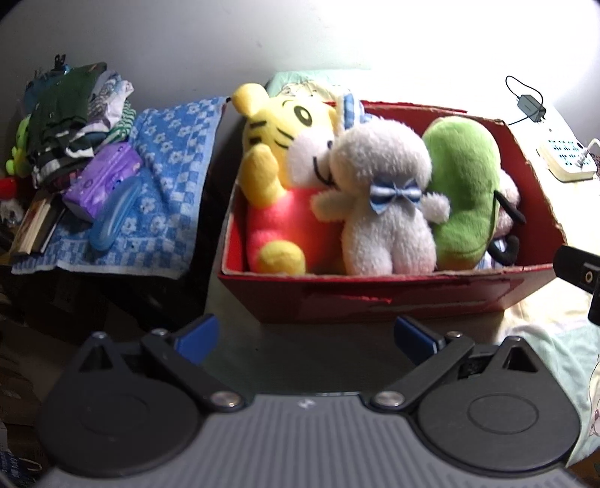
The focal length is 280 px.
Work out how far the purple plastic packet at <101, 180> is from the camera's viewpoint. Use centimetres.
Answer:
37.3 centimetres
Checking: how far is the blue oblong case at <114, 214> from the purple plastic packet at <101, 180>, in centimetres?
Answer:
8.2 centimetres
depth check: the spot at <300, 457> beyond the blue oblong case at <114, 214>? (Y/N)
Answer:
N
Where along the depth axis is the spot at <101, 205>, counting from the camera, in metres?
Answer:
0.379 metres
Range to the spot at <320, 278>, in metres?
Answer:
0.172 metres
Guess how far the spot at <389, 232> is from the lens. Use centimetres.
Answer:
18.2 centimetres
